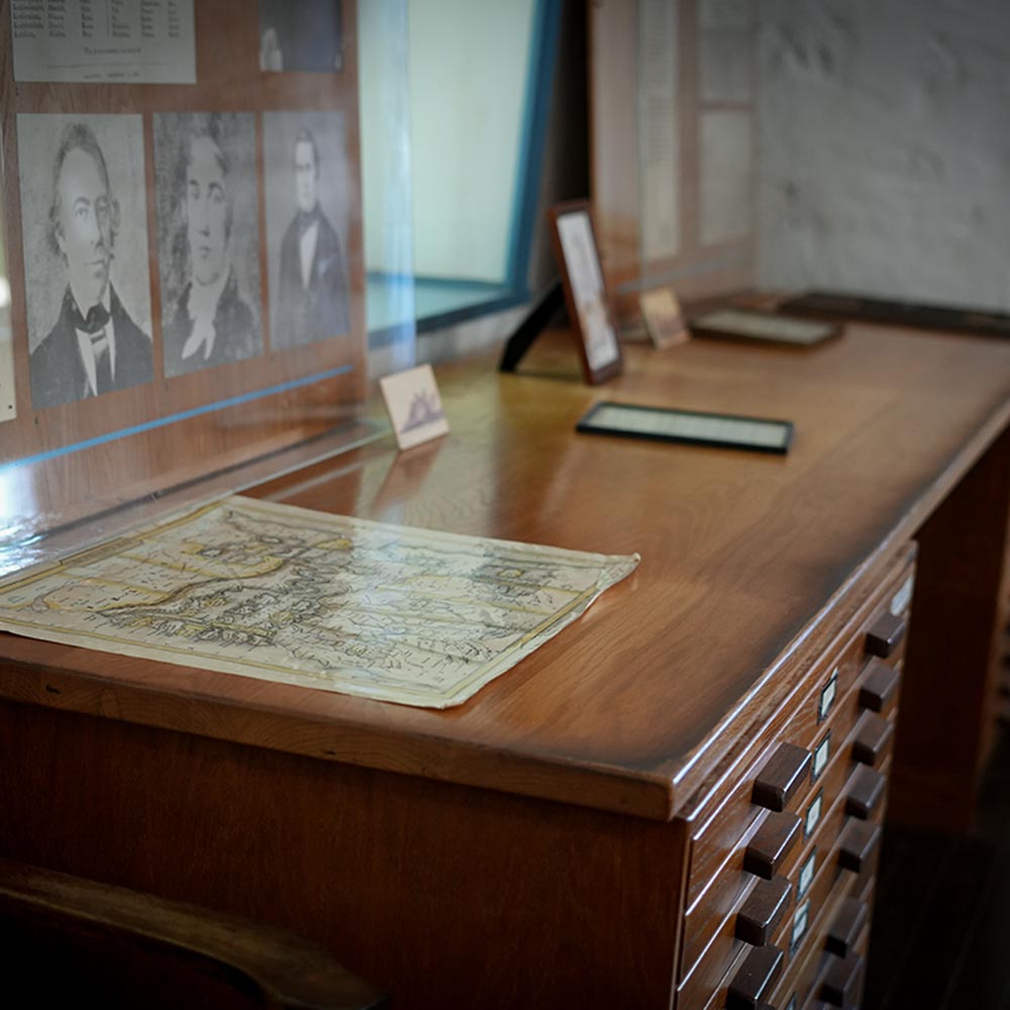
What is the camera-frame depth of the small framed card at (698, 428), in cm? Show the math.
Edges: (583, 416), (792, 439)
True size across the line of sight ≈ 32.4 cm
Size in the image = √((792 − 583)² + (439 − 416)²) = 210 px
Focal length ≈ 1390 px
Distance from the camera = focal length × true size ÷ size in the image = 1390 × 32.4 ÷ 210 = 214.5 cm
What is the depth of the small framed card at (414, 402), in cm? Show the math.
Edges: (403, 370), (425, 443)
True size across the line of sight ≈ 10.9 cm
Size in the image = √((425 − 403)² + (443 − 370)²) = 76 px
Distance from the camera = focal length × true size ÷ size in the image = 1390 × 10.9 ÷ 76 = 199.4 cm
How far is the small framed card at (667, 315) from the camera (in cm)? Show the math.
Edges: (653, 289), (672, 347)
True size across the line of sight ≈ 12.8 cm
Size in the image = √((672 − 653)² + (347 − 289)²) = 61 px
Distance from the camera = focal length × true size ÷ size in the image = 1390 × 12.8 ÷ 61 = 291.7 cm
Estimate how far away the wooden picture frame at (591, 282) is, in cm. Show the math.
Edges: (566, 204), (605, 382)
True size across the line of sight ≈ 32.3 cm
Size in the image = √((605 − 566)² + (382 − 204)²) = 182 px
Distance from the camera = focal length × true size ÷ size in the image = 1390 × 32.3 ÷ 182 = 246.7 cm
